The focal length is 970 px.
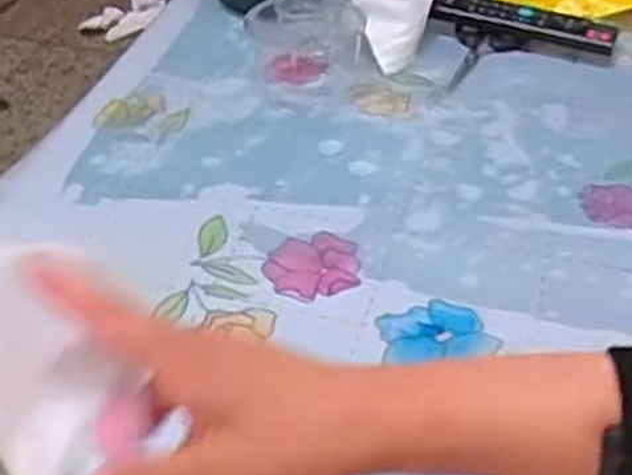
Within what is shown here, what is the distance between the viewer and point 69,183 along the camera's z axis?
2.303 ft

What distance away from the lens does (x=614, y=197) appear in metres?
0.678

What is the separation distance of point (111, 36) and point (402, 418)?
4.936 feet

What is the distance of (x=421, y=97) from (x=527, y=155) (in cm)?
11.5

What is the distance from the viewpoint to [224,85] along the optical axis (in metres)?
0.805

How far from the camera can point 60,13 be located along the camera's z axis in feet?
5.892

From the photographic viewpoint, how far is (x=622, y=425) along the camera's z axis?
362 millimetres

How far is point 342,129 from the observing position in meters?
0.761

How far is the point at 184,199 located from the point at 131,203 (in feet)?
0.124

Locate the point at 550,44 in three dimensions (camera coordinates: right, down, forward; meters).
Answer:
(0.200, -0.165, 0.832)

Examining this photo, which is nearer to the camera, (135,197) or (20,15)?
(135,197)

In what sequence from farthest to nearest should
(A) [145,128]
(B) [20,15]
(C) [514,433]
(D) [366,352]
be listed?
(B) [20,15] → (A) [145,128] → (D) [366,352] → (C) [514,433]

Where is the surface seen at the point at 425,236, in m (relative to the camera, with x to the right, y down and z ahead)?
(0.073, -0.001, 0.653)

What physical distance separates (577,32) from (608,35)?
0.087 feet

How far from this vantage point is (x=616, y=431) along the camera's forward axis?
36.1cm

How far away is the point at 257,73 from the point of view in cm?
81.6

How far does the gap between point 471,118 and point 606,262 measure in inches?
7.23

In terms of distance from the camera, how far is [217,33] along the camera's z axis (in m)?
0.885

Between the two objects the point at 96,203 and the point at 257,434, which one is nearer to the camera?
the point at 257,434

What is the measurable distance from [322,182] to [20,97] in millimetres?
1051

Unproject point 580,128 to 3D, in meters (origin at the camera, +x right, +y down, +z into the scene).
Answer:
(0.202, -0.084, 0.749)

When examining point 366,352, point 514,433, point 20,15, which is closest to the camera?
point 514,433

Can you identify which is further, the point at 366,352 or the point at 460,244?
the point at 460,244
